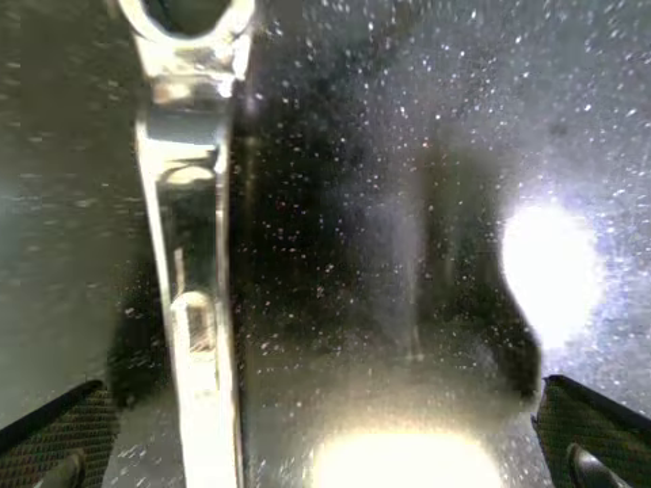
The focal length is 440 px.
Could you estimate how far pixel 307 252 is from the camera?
95 mm

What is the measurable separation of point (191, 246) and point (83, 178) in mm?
27

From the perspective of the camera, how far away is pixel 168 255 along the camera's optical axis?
9.2cm

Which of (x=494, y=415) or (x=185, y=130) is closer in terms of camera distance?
(x=185, y=130)

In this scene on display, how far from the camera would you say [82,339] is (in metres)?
0.100

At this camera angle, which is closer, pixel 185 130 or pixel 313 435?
pixel 185 130

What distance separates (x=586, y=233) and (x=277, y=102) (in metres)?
0.070

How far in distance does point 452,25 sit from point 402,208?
0.036m

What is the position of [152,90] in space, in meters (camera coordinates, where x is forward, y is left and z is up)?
(0.086, 0.034, 0.031)

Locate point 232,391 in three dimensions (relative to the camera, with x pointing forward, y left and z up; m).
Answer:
(0.102, 0.022, -0.034)

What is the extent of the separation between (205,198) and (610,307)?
9.2 centimetres

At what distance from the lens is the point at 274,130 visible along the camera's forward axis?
8.8 cm

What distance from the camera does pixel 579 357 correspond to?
0.335 ft

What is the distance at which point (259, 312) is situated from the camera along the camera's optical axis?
3.88 inches

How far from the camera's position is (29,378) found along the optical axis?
0.337 ft

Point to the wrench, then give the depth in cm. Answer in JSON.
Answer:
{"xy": [195, 271], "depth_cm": 9.3}

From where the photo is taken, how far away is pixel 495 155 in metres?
0.091
